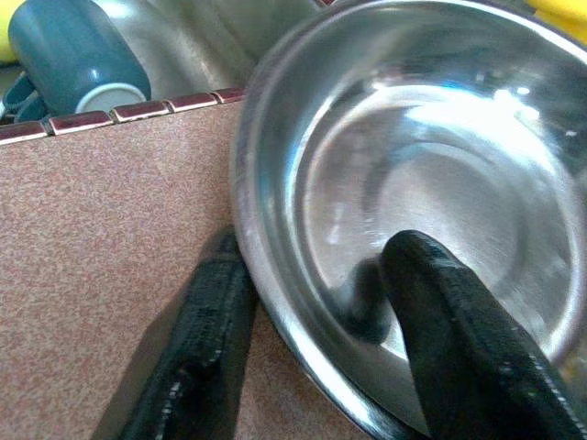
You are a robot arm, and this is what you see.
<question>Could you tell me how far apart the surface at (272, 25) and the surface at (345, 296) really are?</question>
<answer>10.1 inches</answer>
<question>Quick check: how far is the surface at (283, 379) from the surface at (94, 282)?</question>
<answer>2.2 inches</answer>
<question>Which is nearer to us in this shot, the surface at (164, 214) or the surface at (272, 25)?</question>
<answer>The surface at (164, 214)</answer>
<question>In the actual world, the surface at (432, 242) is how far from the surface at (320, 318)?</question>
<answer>1.4 inches</answer>
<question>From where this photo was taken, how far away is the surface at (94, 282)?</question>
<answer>3.8 inches</answer>
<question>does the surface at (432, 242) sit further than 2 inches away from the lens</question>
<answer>Yes</answer>
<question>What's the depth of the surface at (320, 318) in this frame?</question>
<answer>3.9 inches</answer>
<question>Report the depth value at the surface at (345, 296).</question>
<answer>4.3 inches</answer>
